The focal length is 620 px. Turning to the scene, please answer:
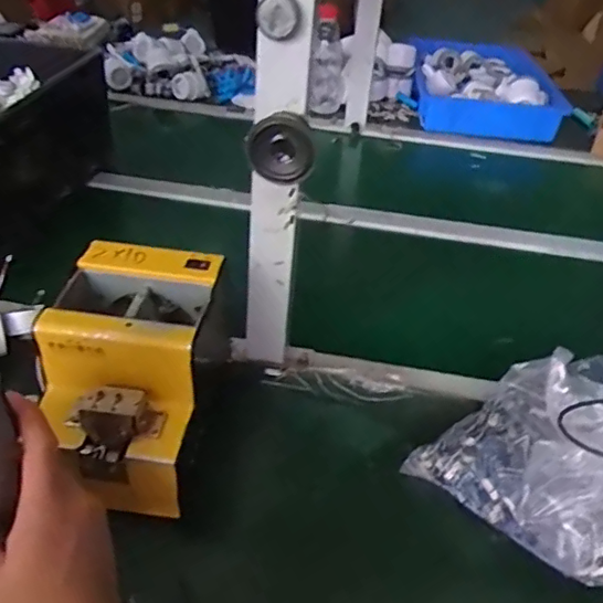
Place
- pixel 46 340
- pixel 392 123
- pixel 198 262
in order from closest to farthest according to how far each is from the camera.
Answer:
1. pixel 46 340
2. pixel 198 262
3. pixel 392 123

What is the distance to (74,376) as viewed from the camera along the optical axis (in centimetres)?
49.3

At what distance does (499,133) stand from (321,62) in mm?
370

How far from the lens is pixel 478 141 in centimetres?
119.1

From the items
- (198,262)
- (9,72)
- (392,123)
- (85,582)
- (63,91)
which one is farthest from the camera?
(392,123)

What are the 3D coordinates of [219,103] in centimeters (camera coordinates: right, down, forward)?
(-17.2, -41.5, 129.2)

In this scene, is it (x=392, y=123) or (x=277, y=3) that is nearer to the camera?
(x=277, y=3)

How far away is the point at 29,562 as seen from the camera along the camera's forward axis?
1.167 ft

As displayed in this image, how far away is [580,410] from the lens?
482 millimetres

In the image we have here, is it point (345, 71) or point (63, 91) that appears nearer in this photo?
point (63, 91)

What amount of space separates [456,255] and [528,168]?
0.404 meters

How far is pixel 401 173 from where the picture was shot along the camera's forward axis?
1208 mm

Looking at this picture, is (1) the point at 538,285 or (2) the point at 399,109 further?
(2) the point at 399,109

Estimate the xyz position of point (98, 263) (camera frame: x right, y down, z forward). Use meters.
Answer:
(-0.179, -0.034, 0.544)

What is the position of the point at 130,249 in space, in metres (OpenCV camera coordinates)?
(-0.152, -0.047, 0.550)

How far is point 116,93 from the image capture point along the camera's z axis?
1323mm

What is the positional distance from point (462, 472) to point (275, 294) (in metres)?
0.233

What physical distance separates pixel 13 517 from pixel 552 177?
1131mm

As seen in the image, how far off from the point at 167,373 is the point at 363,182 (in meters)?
0.834

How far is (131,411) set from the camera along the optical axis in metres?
0.468

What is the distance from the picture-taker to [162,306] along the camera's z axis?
55.5 centimetres

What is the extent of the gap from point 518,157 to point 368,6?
389 mm

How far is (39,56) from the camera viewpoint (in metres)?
0.979
